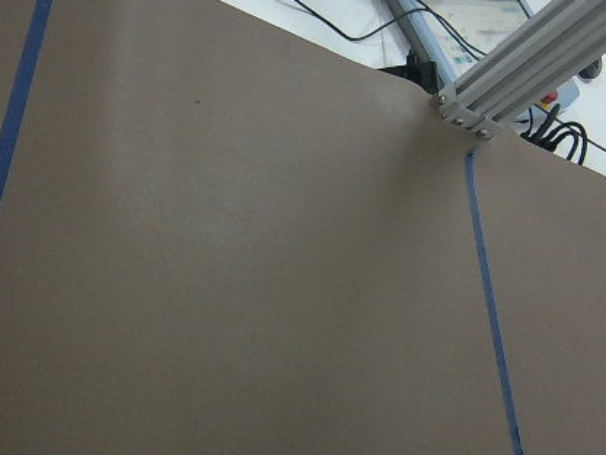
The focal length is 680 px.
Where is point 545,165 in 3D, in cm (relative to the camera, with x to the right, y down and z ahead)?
(25.3, -6.5, 72.5)

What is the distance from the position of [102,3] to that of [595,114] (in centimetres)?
85.8

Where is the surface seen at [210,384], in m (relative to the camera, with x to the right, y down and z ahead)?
(-0.055, 0.092, 0.397)

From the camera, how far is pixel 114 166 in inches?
16.77

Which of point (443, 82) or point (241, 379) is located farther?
point (443, 82)

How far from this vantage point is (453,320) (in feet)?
1.772

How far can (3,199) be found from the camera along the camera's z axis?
0.375 metres

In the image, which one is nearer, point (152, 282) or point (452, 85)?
point (152, 282)

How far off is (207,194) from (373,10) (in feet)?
1.668

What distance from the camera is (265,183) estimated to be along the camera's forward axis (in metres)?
0.493

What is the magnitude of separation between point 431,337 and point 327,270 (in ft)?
0.325

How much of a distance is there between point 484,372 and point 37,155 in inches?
14.28

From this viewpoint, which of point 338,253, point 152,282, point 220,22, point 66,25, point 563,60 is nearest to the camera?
point 152,282

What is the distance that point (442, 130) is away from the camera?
646 millimetres

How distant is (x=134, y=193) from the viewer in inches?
16.78

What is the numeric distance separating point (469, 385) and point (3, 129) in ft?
1.220

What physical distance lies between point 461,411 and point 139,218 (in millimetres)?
270

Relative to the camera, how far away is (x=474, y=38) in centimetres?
92.9

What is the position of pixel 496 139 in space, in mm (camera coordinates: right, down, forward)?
(193, -89, 692)

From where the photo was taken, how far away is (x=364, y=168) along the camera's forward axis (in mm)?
562

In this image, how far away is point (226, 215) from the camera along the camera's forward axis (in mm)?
460

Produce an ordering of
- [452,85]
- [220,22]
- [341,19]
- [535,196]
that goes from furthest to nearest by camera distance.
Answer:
1. [341,19]
2. [535,196]
3. [452,85]
4. [220,22]

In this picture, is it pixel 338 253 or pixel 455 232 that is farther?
pixel 455 232
